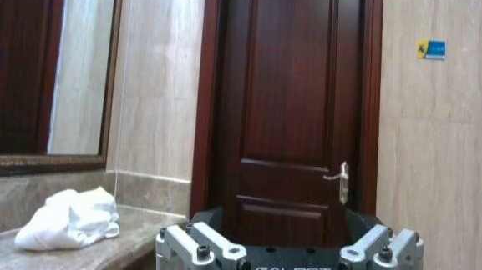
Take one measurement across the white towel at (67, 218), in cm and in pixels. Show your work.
Actual span ≈ 25.2 cm
Edge pixels: (29, 222), (117, 215)
Span in the image = √((117 − 29)² + (222 − 215)²) = 88 px
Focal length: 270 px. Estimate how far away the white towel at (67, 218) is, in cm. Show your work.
Depth = focal length × actual span / span in the image = 270 × 25.2 / 88 = 77.3 cm
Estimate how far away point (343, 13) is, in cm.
134.6
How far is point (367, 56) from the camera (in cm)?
122.8
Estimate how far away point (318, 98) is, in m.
1.329
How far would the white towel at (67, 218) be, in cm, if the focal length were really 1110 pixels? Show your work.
Depth = focal length × actual span / span in the image = 1110 × 25.2 / 88 = 317.9 cm
